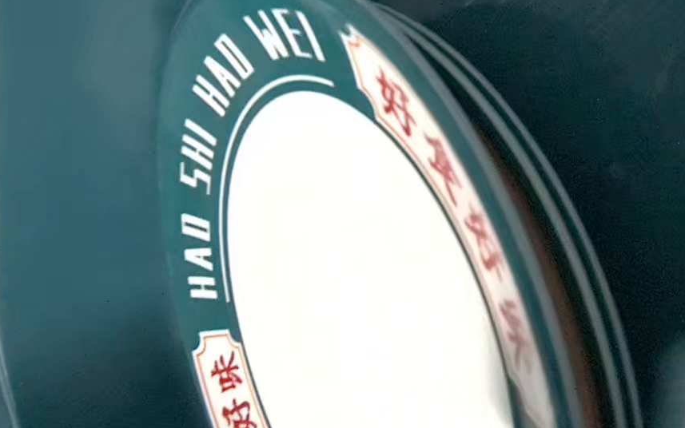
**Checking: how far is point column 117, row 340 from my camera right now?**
~272mm

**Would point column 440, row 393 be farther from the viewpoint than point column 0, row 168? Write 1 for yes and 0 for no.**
0

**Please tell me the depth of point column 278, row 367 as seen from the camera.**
~210mm

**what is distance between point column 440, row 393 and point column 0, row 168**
~145mm

